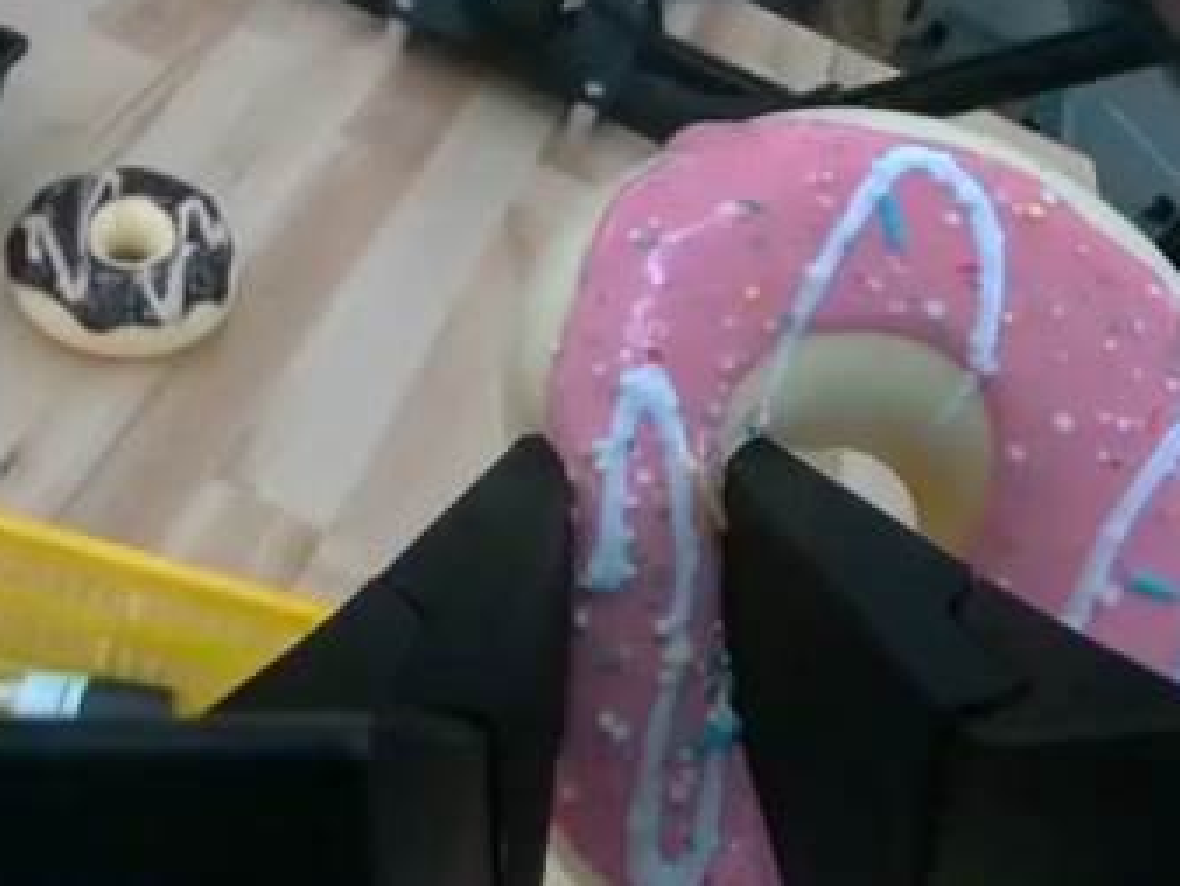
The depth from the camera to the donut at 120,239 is 42.2 centimetres.
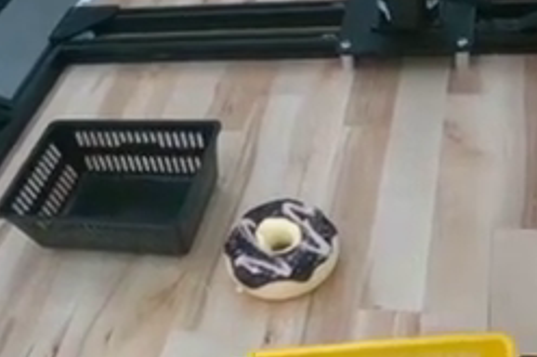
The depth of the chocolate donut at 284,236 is 51.1 centimetres.
